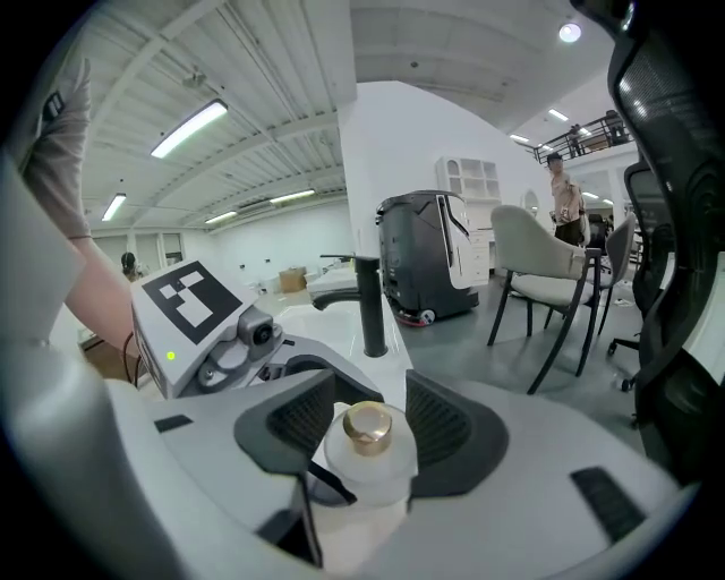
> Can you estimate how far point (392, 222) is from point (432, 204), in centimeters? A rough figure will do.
roughly 34 centimeters
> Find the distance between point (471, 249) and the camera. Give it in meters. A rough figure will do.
Maybe 1.34 meters.
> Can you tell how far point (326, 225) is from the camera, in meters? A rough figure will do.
It's about 4.89 meters away.
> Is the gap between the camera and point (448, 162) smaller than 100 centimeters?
no
